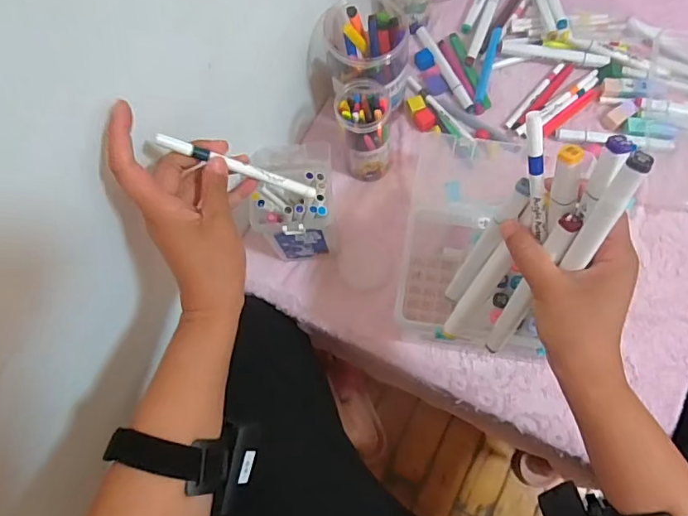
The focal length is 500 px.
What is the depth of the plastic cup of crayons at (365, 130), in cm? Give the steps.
Edges: (363, 80), (363, 181)
Real span across the view ~ 12.1 cm
Apparent span = 181 - 80 = 101 px
Distance = focal length * real span / apparent span = 500 * 12.1 / 101 = 59.9 cm
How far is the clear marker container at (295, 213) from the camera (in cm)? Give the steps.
Edges: (290, 145), (290, 259)
Real span across the view ~ 13.1 cm
Apparent span = 259 - 145 = 114 px
Distance = focal length * real span / apparent span = 500 * 13.1 / 114 = 57.5 cm
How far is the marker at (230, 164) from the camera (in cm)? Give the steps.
Edges: (153, 137), (317, 196)
Real span across the view ~ 14.1 cm
Apparent span = sqrt((317 - 153)**2 + (196 - 137)**2) = 174 px
Distance = focal length * real span / apparent span = 500 * 14.1 / 174 = 40.5 cm
